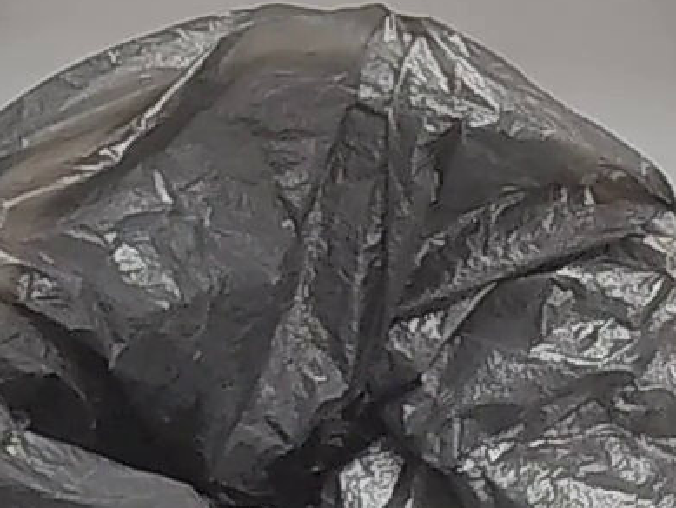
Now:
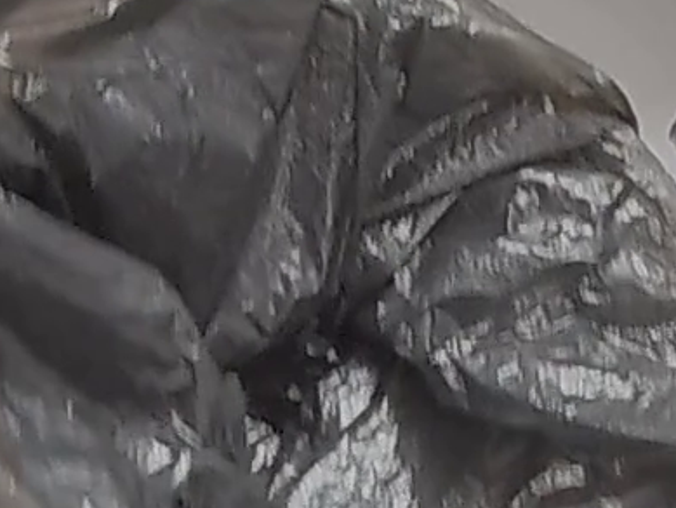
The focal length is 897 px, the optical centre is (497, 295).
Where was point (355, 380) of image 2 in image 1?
[378, 468]
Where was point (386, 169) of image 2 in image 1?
[415, 261]
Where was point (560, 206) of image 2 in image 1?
[597, 307]
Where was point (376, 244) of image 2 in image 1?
[403, 342]
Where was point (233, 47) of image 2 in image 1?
[253, 158]
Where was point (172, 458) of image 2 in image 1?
out of view
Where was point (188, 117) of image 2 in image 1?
[206, 256]
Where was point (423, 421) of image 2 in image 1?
out of view
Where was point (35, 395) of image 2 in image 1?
out of view
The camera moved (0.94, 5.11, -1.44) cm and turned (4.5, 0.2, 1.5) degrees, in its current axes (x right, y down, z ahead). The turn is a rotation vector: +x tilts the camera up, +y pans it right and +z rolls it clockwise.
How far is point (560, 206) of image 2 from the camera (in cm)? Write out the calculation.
Match in image 1: (597, 307)
Lens distortion: small
Corrected for the turn = (597, 307) rotated by (-4.5, -0.2, -1.5) degrees = (595, 375)
Parallax in y = 375 - 206 = 169 px
Pixels from centre = 375 - 295 = 80 px
Depth = (focal length * move down - pixels from centre * move ahead) / parallax = (897 * 5.11 - 80 * (-1.44)) / 169 = (4583.67 - (-115.2)) / 169 = 4698.87 / 169 = 27.8 cm
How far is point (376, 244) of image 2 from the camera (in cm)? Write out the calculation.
Match in image 1: (403, 342)
Lens distortion: small
Corrected for the turn = (403, 342) rotated by (-4.5, -0.2, -1.5) degrees = (401, 416)
Parallax in y = 416 - 244 = 172 px
Pixels from centre = 416 - 295 = 121 px
Depth = (focal length * move down - pixels from centre * move ahead) / parallax = (897 * 5.11 - 121 * (-1.44)) / 172 = (4583.67 - (-174.24)) / 172 = 4757.91 / 172 = 27.7 cm
